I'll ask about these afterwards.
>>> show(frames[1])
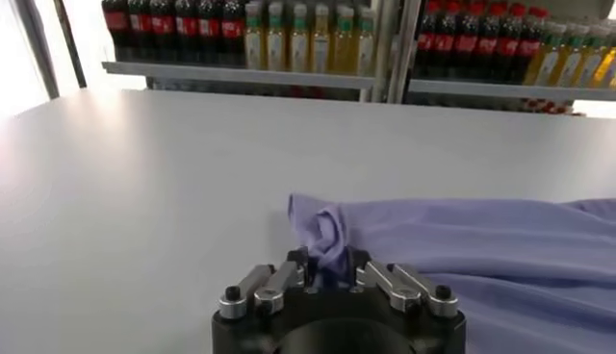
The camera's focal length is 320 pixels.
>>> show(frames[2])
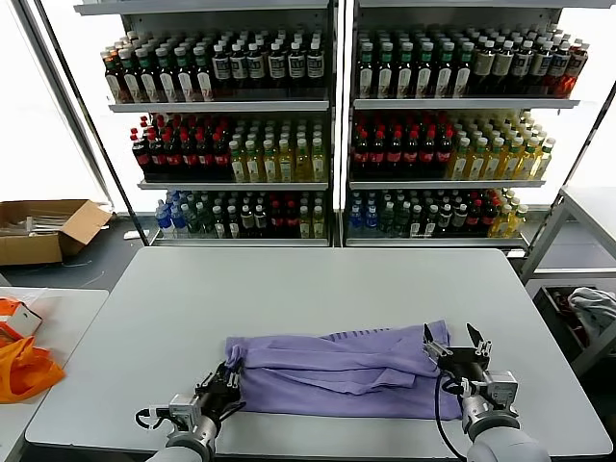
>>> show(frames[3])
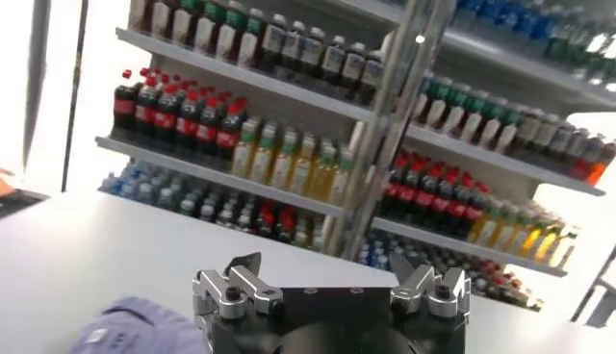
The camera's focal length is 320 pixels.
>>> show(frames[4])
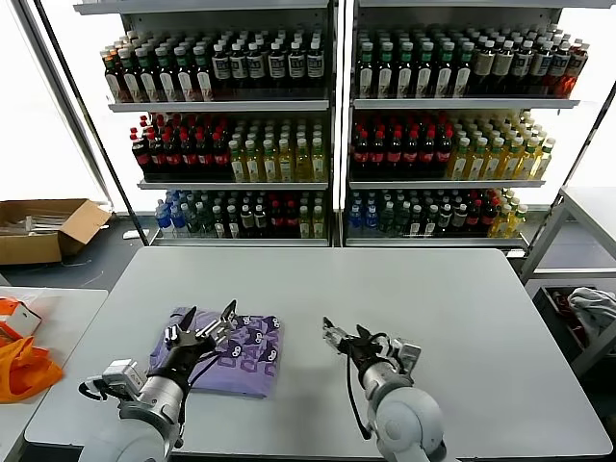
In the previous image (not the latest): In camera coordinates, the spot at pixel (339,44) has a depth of one hundred seven centimetres.
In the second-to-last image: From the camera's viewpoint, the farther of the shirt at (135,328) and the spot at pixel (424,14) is the spot at pixel (424,14).
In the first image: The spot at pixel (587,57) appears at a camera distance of one hundred five centimetres.
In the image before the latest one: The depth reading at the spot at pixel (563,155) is one hundred twenty-one centimetres.
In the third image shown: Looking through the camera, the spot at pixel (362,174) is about one hundred eight centimetres away.
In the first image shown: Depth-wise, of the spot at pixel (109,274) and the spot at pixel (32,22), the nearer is the spot at pixel (109,274).
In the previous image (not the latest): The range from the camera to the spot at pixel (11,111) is one hundred sixty-six centimetres.
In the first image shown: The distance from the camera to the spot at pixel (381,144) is forty-two centimetres.
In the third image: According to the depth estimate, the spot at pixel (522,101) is one hundred forty-five centimetres from the camera.
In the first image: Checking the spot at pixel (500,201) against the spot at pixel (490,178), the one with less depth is the spot at pixel (500,201).
